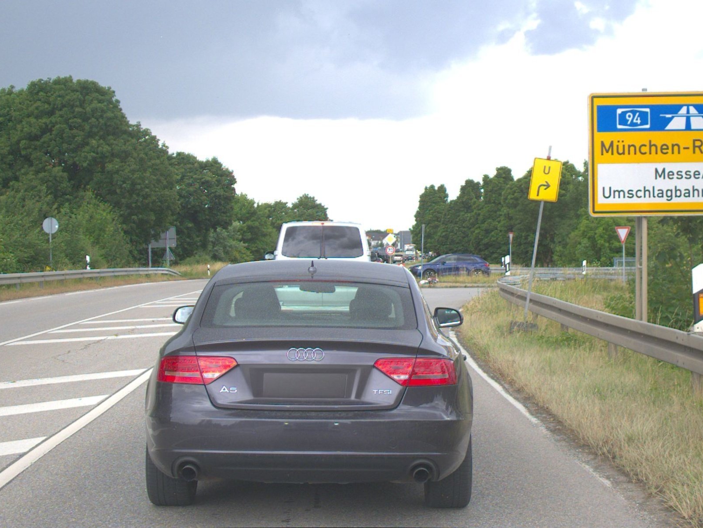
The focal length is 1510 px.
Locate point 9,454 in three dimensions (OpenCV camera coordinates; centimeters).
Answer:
(-245, 135, 1073)

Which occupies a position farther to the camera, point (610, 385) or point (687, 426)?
point (610, 385)

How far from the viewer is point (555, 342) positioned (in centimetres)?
1966

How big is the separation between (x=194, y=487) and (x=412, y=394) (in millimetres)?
1210

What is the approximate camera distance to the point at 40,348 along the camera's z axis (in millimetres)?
21236

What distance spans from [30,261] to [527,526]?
155ft

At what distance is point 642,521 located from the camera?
27.2 feet

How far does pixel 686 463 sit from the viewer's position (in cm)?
942

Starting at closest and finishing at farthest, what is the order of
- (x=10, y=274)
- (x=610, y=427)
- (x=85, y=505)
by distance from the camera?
(x=85, y=505), (x=610, y=427), (x=10, y=274)

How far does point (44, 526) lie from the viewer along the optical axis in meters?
8.06

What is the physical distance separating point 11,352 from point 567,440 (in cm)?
1095

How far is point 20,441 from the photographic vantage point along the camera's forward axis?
37.6ft

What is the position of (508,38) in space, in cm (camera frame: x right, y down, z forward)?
(192, -274, 1846)

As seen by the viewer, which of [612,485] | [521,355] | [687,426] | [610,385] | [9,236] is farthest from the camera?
[9,236]

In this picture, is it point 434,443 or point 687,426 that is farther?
point 687,426

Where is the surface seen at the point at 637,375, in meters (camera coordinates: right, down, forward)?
(2.82, 1.09, 14.89)

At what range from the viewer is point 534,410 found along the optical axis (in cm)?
1388

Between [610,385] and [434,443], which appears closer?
[434,443]

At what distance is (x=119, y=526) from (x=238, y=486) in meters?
0.92

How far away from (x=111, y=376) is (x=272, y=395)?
9.82 meters

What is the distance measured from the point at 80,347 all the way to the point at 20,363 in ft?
9.45

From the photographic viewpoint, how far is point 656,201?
60.2ft

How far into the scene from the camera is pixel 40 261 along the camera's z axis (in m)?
55.5
